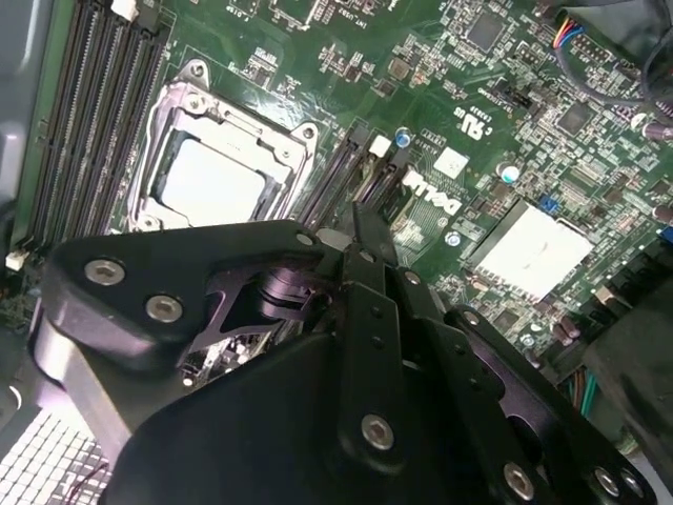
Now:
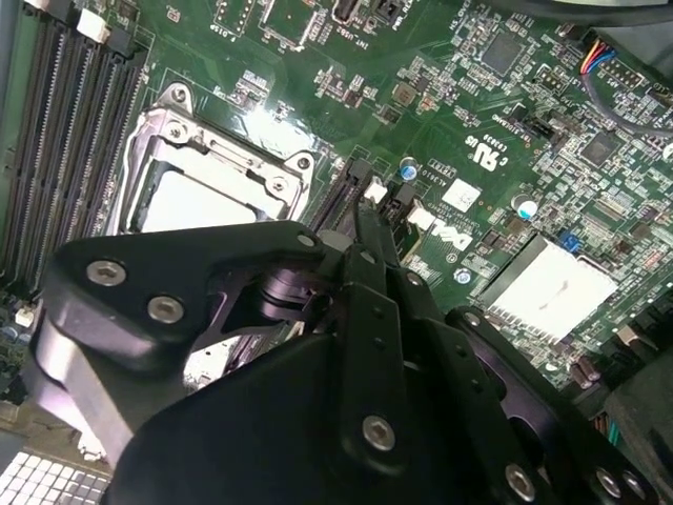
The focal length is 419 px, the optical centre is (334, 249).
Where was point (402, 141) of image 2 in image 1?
[397, 112]
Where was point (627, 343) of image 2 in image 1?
[603, 302]
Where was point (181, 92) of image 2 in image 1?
[199, 67]
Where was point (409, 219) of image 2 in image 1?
[404, 181]
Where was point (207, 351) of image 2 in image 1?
hidden
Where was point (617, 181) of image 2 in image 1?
[591, 149]
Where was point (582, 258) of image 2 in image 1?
[560, 221]
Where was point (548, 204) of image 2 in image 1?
[529, 171]
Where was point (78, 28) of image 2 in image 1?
[111, 8]
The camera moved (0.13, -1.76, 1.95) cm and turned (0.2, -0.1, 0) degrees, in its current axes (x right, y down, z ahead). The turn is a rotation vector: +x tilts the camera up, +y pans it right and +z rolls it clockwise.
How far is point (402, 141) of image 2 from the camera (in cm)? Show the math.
Match in image 1: (397, 112)
Lens distortion: small
With the camera's turn undone = (397, 112) rotated by (-0.2, 0.1, 0) degrees = (398, 114)
Shift in y = 114 - 141 = -27 px
Pixels from centre = 114 - 249 = -135 px
Depth = (focal length * move down - pixels from centre * move ahead) / shift = (419 * (-1.76) - (-135) * 1.95) / (-27) = (-737.44 - (-263.25)) / (-27) = -474.19 / (-27) = 17.6 cm
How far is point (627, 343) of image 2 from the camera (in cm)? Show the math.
Match in image 1: (603, 302)
Lens distortion: small
With the camera's turn undone = (603, 302) rotated by (-0.2, 0.1, 0) degrees = (604, 304)
Shift in y = 304 - 343 = -39 px
Pixels from centre = 304 - 249 = 55 px
Depth = (focal length * move down - pixels from centre * move ahead) / shift = (419 * (-1.76) - 55 * 1.95) / (-39) = (-737.44 - 107.25) / (-39) = -844.69 / (-39) = 21.7 cm
